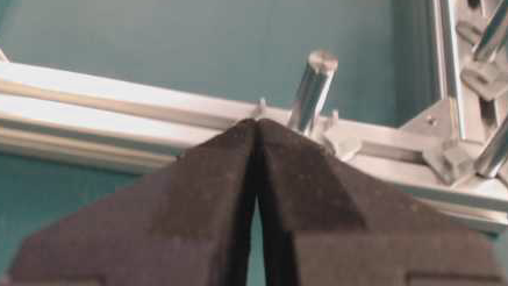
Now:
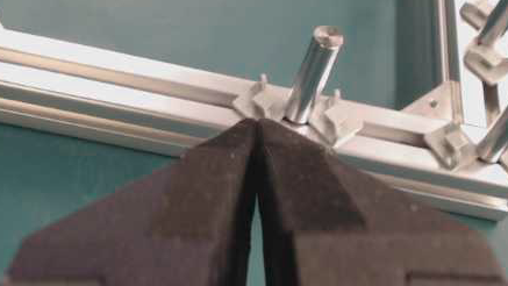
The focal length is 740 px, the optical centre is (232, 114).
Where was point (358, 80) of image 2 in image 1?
[356, 101]
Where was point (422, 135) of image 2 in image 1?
[421, 152]
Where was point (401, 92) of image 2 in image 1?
[399, 111]
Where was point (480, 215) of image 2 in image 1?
[481, 228]
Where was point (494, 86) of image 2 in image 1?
[491, 101]
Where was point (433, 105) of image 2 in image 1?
[431, 122]
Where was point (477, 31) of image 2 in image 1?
[472, 48]
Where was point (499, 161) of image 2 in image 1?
[497, 175]
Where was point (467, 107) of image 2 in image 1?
[465, 123]
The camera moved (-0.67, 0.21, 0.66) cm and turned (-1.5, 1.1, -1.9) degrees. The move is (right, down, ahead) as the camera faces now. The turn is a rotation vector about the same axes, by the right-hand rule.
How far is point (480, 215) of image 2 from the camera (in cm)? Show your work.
Match in image 1: (481, 228)
Lens distortion: small
With the camera's turn undone = (481, 228) rotated by (1.5, -1.1, 1.9) degrees = (461, 215)
Shift in x = 461 - 480 = -19 px
Pixels from centre = 461 - 232 = 229 px
Depth = (focal length * move right - pixels from centre * move ahead) / shift = (740 * (-0.67) - 229 * 0.66) / (-19) = (-495.8 - 151.14) / (-19) = -646.94 / (-19) = 34.0 cm
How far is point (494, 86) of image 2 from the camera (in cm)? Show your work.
Match in image 1: (491, 101)
Lens distortion: small
With the camera's turn undone = (491, 101) rotated by (1.5, -1.1, 1.9) degrees = (476, 90)
Shift in x = 476 - 494 = -18 px
Pixels from centre = 476 - 232 = 244 px
Depth = (focal length * move right - pixels from centre * move ahead) / shift = (740 * (-0.67) - 244 * 0.66) / (-18) = (-495.8 - 161.04) / (-18) = -656.84 / (-18) = 36.5 cm
